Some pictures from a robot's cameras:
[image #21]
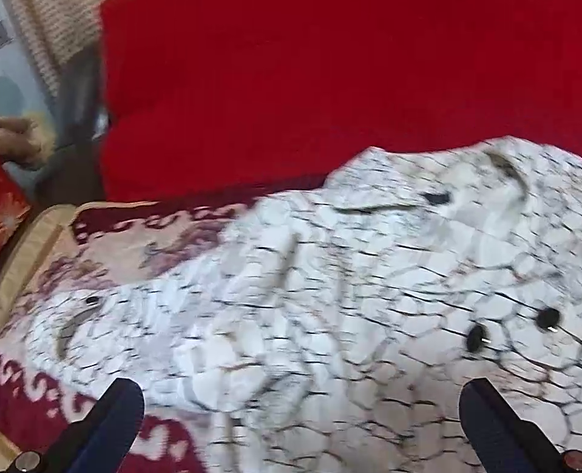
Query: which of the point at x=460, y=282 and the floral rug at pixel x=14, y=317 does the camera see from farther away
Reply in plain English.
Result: I'd go with the floral rug at pixel x=14, y=317.
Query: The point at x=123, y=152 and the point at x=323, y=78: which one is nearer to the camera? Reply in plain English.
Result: The closer one is the point at x=323, y=78.
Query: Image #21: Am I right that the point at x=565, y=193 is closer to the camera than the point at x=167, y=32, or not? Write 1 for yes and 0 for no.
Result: 1
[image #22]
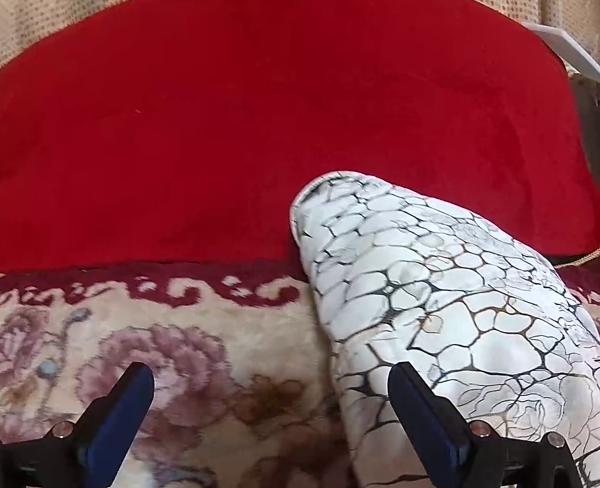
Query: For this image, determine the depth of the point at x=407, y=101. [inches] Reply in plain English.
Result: 15.8 inches, roughly.
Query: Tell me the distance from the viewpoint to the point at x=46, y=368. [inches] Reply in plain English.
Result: The depth is 7.7 inches.
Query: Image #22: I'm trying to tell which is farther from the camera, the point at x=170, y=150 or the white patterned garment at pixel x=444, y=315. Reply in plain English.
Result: The point at x=170, y=150.
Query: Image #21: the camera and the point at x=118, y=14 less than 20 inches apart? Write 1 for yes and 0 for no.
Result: 0
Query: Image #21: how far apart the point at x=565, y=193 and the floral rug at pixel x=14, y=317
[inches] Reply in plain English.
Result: Estimated: 31.7 inches.
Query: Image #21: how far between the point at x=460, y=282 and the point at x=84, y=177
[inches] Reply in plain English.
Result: About 31.2 inches, straight-line.
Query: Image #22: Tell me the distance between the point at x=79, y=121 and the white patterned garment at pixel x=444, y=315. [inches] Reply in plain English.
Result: ~22.3 inches
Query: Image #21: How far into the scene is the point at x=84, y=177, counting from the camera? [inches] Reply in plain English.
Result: It's roughly 29.7 inches from the lens.
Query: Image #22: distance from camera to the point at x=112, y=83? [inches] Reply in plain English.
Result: 15.5 inches from the camera.
